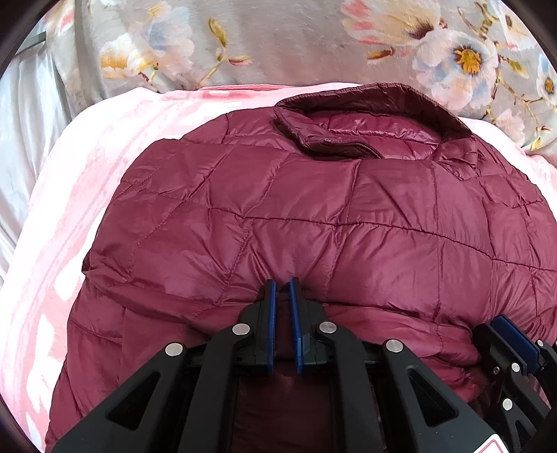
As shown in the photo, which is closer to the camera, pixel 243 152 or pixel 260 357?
pixel 260 357

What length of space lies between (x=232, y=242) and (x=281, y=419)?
0.104 m

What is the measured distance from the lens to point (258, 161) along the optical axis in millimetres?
185

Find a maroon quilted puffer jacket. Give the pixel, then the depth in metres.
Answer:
[313, 216], 0.137 metres

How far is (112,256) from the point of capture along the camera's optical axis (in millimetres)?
120

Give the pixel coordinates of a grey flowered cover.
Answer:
(279, 38)

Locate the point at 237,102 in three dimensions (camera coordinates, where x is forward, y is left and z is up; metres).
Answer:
(0.328, 0.076, 0.232)

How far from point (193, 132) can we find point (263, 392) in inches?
11.13

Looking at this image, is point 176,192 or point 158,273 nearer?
point 158,273

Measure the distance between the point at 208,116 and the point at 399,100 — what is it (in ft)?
0.941

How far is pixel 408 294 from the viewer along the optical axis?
9.8cm

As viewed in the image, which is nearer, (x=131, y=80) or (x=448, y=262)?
(x=448, y=262)

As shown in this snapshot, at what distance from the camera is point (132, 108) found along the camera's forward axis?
0.970 feet

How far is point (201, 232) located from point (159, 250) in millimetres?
31

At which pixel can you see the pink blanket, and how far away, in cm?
(104, 167), 23.4 cm

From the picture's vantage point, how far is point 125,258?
11.8 centimetres

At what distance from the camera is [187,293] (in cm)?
11.1

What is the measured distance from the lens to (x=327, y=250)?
0.402 feet

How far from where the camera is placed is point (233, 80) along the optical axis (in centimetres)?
34.9

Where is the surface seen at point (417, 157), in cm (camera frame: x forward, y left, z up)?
(18.9, -14.9, 8.3)
